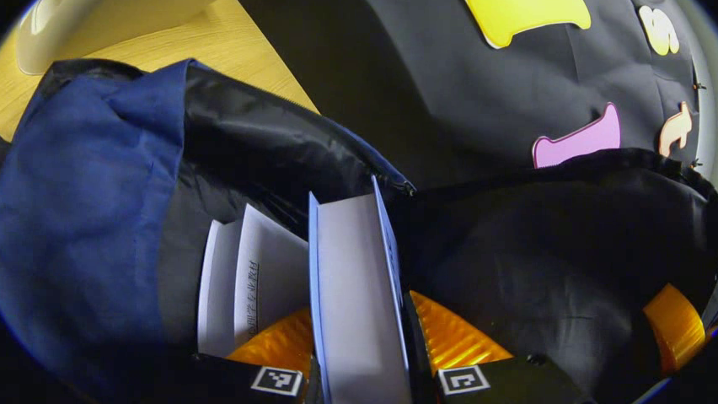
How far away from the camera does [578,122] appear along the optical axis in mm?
390

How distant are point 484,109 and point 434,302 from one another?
429mm

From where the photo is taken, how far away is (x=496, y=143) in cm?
44.7

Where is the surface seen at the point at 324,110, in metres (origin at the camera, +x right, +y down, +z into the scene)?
(-0.064, -0.185, 0.453)

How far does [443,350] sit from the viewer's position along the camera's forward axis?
87 mm

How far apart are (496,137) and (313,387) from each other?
50.7 centimetres

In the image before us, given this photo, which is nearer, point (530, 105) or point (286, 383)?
point (286, 383)

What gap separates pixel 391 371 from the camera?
88 millimetres

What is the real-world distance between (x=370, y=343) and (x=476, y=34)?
0.468m

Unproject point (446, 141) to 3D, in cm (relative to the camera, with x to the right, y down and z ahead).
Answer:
(15.9, -12.5, 45.9)

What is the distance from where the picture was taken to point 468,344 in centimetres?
8.8

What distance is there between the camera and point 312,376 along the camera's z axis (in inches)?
3.04

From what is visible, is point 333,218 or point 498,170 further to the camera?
point 498,170

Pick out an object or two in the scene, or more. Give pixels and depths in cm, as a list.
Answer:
- book (357, 323): 10.4 cm

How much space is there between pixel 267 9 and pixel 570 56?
0.547m

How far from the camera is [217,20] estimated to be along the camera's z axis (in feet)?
0.796

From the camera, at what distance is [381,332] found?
3.90 inches
